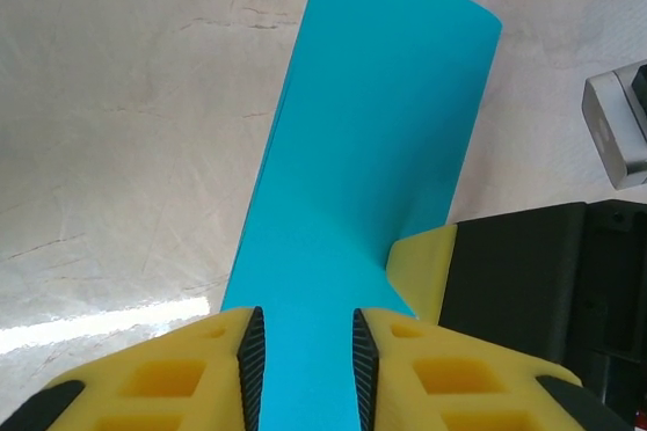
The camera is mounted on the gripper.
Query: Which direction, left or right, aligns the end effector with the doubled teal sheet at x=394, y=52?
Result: right
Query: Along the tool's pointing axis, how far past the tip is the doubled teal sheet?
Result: 10.4cm
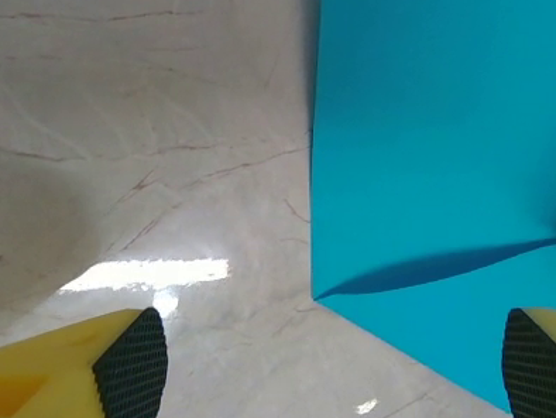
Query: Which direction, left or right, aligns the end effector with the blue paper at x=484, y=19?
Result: right
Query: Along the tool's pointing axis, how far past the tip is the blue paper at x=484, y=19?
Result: 7.3cm
